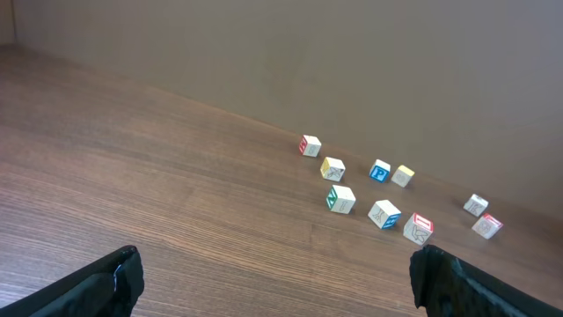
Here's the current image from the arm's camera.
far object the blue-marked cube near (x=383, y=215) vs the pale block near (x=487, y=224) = The pale block
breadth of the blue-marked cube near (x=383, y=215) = 4 cm
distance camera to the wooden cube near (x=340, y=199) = 42 cm
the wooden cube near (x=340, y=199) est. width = 4 cm
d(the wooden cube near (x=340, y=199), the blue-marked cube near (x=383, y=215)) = 7 cm
